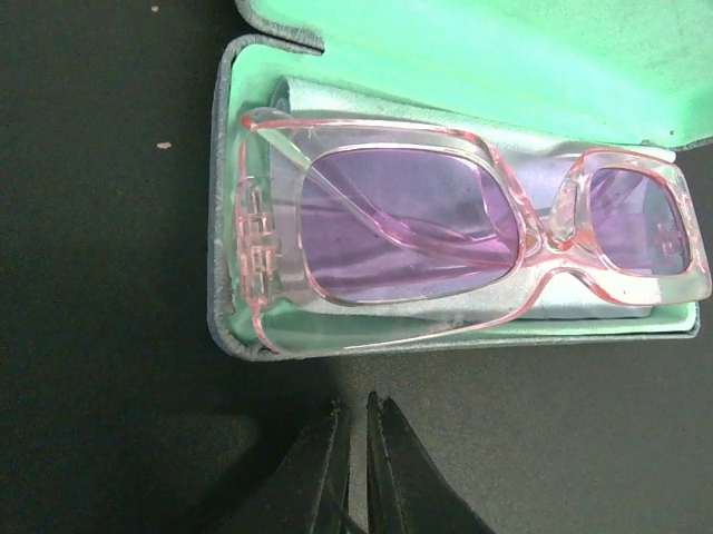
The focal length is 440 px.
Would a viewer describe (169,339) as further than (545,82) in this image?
No

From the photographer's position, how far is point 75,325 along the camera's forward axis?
0.265 ft

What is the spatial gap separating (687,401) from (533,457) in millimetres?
89

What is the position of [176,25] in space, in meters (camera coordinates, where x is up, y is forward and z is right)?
(0.056, 0.099, -0.041)

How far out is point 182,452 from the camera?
0.086 metres

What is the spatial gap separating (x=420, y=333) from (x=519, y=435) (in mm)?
61

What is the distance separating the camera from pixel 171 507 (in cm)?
8.3

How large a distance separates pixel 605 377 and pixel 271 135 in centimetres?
13.7

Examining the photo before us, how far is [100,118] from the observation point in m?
0.088

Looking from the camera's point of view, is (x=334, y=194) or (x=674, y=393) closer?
(x=334, y=194)

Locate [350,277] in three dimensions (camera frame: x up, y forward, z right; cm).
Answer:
(-0.1, 8.3, -0.1)

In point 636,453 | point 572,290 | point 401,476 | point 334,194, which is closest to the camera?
point 401,476

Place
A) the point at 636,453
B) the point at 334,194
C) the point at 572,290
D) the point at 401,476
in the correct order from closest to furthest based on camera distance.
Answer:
1. the point at 401,476
2. the point at 334,194
3. the point at 572,290
4. the point at 636,453

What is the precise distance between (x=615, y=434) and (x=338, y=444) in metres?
0.115

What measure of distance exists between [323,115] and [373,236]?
0.089 ft

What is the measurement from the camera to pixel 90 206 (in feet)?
0.279

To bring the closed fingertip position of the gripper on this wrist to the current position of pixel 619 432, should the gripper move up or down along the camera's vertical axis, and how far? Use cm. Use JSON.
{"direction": "down", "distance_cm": 2.2}

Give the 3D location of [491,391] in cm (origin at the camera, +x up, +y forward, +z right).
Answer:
(-3.5, 12.5, 3.9)

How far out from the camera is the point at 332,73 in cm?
9.7

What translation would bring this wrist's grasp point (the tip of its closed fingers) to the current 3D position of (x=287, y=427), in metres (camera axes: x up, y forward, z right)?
(-0.002, 0.001, -0.016)

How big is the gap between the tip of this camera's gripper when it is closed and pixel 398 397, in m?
0.018

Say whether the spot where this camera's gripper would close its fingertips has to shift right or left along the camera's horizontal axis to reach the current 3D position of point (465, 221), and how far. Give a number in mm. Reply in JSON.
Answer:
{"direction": "right", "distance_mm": 23}

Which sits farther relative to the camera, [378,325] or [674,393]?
[674,393]

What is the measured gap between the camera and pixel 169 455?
8.5 centimetres

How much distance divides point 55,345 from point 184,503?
0.127 ft

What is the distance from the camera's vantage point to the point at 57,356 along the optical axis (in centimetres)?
7.9

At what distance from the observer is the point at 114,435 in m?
0.081
